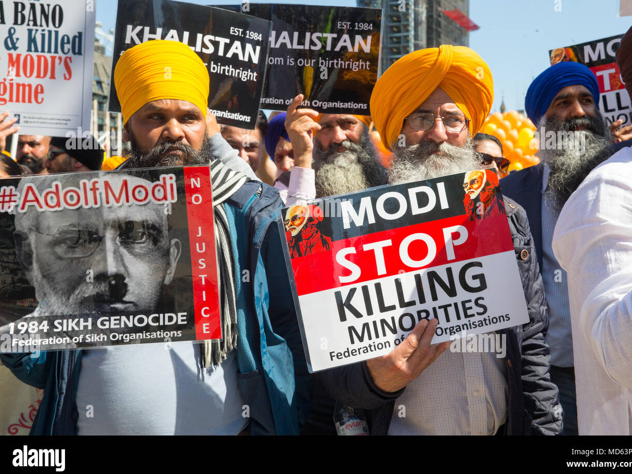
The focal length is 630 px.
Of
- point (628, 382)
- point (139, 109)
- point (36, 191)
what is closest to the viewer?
point (628, 382)

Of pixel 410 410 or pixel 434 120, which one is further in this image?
pixel 434 120

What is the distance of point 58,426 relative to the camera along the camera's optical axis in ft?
7.79

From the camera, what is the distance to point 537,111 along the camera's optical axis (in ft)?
14.2

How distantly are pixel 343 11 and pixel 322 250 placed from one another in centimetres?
221

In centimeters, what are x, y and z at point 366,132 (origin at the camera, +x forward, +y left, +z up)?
(471, -38, 78)

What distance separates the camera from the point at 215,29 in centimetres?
355

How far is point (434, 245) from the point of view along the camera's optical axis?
2.38m

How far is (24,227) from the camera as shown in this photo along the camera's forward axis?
233 cm

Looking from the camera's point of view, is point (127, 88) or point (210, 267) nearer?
point (210, 267)

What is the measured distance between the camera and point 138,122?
281 centimetres

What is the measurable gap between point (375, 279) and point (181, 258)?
2.38 ft

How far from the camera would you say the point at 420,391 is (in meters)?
2.44

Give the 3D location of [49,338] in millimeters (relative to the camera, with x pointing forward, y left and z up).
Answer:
(2313, 975, -371)

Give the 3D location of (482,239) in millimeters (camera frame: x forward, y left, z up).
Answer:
(2392, -639, -10)

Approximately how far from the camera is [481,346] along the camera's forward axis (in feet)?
7.99

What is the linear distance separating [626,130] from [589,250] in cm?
332

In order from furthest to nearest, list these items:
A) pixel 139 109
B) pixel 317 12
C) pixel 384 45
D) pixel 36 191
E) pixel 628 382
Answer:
1. pixel 384 45
2. pixel 317 12
3. pixel 139 109
4. pixel 36 191
5. pixel 628 382

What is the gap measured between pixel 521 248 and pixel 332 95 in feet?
6.04

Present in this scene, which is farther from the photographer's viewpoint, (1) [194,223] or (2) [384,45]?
(2) [384,45]

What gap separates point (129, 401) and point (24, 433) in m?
1.12

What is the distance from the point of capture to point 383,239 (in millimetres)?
2368

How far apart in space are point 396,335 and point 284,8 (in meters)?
2.53
